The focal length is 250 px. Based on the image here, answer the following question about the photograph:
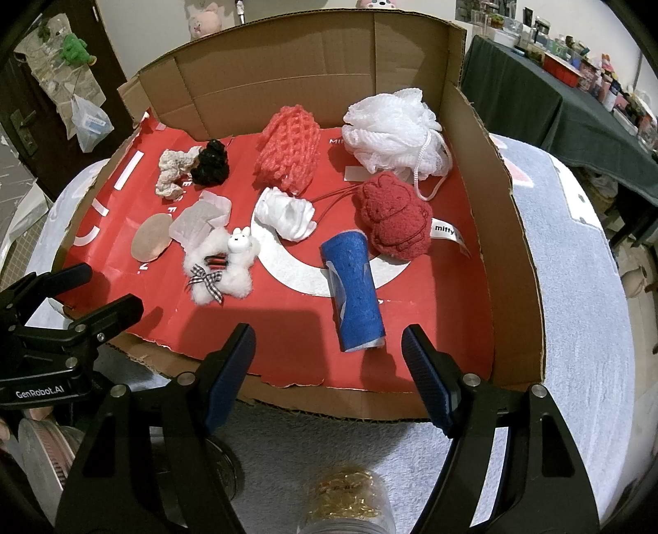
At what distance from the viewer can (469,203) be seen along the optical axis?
15.5 cm

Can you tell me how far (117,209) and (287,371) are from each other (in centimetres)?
24.9

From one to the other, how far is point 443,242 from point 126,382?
0.902 ft

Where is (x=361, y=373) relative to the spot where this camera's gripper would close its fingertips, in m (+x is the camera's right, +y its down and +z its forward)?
(0.019, 0.028, 0.007)

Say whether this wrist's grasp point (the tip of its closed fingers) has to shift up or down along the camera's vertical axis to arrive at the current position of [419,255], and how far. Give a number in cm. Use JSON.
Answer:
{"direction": "up", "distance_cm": 4.1}

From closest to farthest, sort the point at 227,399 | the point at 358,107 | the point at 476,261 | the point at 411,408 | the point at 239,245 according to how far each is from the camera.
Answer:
the point at 227,399 → the point at 411,408 → the point at 476,261 → the point at 239,245 → the point at 358,107

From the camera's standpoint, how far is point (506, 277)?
10.3 centimetres

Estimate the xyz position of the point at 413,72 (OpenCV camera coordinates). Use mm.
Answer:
(81, -178, 179)

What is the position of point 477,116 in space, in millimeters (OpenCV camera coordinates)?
(105, -101, 132)

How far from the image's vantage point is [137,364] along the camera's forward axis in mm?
150

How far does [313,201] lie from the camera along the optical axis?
8.04 inches

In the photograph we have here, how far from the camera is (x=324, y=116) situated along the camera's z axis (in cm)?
24.3

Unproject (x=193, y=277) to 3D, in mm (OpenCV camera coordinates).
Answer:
(-95, 11, 163)

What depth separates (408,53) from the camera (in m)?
0.162

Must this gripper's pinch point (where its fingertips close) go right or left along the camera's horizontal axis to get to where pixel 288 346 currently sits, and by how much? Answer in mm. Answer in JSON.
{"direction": "left", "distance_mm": 24}

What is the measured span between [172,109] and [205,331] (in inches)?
10.82

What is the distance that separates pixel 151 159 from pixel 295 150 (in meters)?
0.199

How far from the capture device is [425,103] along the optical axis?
19.3cm

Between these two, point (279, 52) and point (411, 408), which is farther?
point (279, 52)

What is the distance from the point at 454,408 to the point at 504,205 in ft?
0.339

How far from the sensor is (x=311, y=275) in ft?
0.562

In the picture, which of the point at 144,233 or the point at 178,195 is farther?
the point at 178,195

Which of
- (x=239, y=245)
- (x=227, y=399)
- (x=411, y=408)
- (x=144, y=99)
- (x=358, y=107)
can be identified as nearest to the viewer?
(x=227, y=399)

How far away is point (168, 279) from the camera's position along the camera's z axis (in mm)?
180

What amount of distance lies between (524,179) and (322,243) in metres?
0.233

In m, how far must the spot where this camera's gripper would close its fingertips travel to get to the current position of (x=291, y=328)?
0.034
